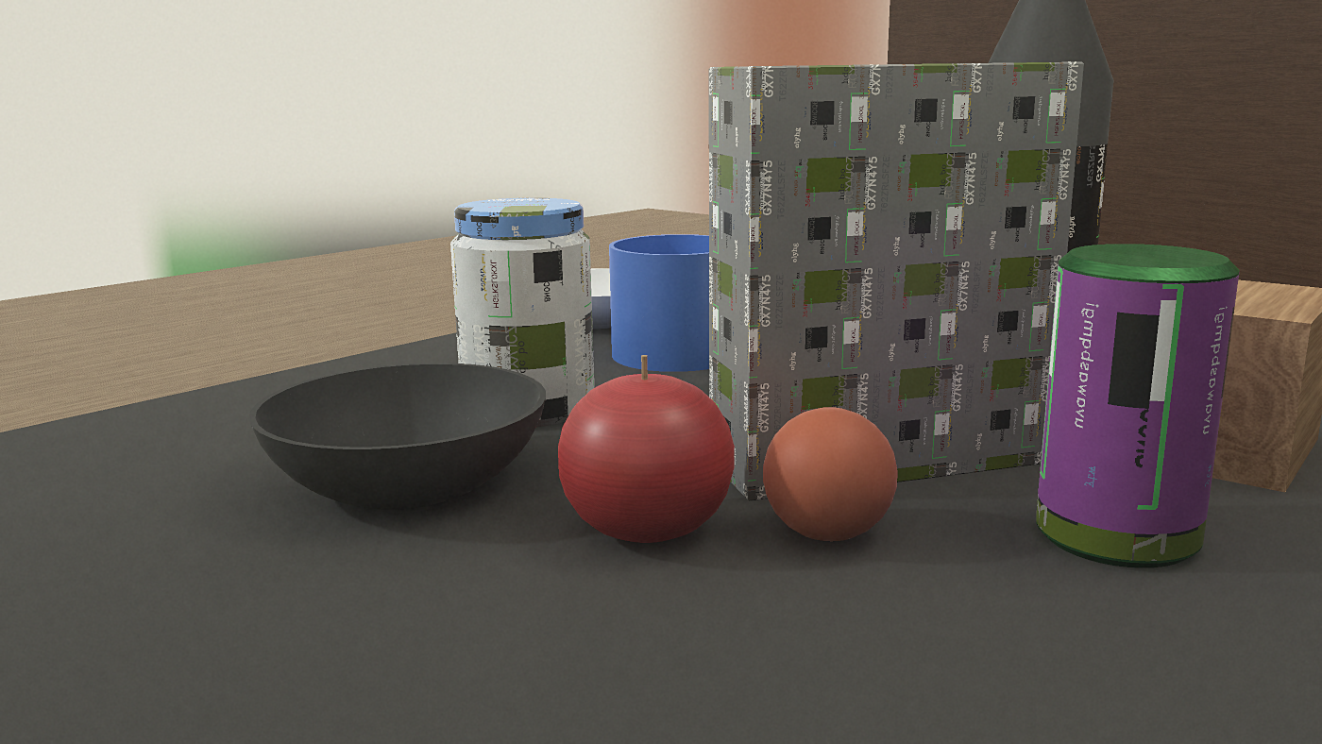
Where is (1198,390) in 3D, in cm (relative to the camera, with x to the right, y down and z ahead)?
(20.5, 0.7, 41.2)

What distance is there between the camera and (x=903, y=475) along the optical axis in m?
0.526

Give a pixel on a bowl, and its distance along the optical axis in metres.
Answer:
[399, 420], 0.576 metres

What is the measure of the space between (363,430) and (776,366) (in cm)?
22.4

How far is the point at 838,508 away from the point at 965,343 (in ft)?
0.427

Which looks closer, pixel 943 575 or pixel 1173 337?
pixel 1173 337

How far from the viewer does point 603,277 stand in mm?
918

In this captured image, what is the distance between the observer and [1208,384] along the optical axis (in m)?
0.413

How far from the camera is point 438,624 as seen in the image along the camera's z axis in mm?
397

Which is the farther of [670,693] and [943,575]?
[943,575]

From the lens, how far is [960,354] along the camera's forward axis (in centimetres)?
51.7

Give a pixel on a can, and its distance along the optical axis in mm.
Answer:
(1134,401), 413 mm

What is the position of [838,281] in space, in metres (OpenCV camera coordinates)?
(0.080, -0.041, 0.489)

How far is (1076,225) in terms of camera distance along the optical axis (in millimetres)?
630

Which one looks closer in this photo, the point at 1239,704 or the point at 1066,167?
the point at 1239,704

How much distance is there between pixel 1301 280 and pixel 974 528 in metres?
4.203

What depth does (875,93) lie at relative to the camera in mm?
471

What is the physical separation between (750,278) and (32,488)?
369 mm

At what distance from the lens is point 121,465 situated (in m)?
0.564
